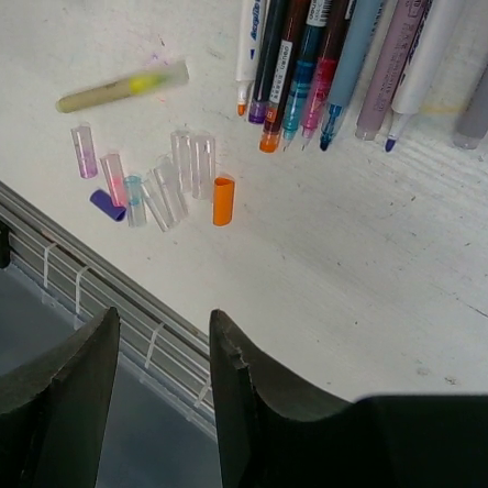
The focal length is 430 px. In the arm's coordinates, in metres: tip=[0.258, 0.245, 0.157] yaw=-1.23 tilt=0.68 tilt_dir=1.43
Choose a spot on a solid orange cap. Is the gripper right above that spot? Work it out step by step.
Solid orange cap: pixel (223, 186)
Going straight down, the gripper lands at: (315, 186)
Gap right in the image ≈ -0.056 m
Gap up in the image ≈ -0.011 m
Image right, in the arm's axes = (cos(yaw), sin(yaw)) = (cos(-1.23), sin(-1.23)) = (0.334, -0.942)
Image up, in the arm's axes = (-sin(yaw), cos(yaw)) = (0.942, 0.334)
Move = gap right × image right + gap up × image up = -0.056 × (0.334, -0.942) + (-0.011) × (0.942, 0.334) = (-0.029, 0.049) m
New position = tip + move = (0.258, 0.245) + (-0.029, 0.049) = (0.229, 0.294) m
Distance to move = √((-0.029)² + 0.049²) = 0.057 m
Lined up (within 0.02 m)? 0.057 ≥ 0.02, so no
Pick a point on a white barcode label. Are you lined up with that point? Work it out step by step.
White barcode label: pixel (285, 50)
Going straight down, the gripper lands at: (315, 186)
Gap right in the image ≈ -0.024 m
Gap up in the image ≈ 0.070 m
Image right, in the arm's axes = (cos(yaw), sin(yaw)) = (cos(-1.23), sin(-1.23)) = (0.334, -0.942)
Image up, in the arm's axes = (-sin(yaw), cos(yaw)) = (0.942, 0.334)
Move = gap right × image right + gap up × image up = -0.024 × (0.334, -0.942) + 0.070 × (0.942, 0.334) = (0.058, 0.046) m
New position = tip + move = (0.258, 0.245) + (0.058, 0.046) = (0.316, 0.291) m
Distance to move = √(0.058² + 0.046²) = 0.074 m
Lined up (within 0.02 m)? 0.074 ≥ 0.02, so no
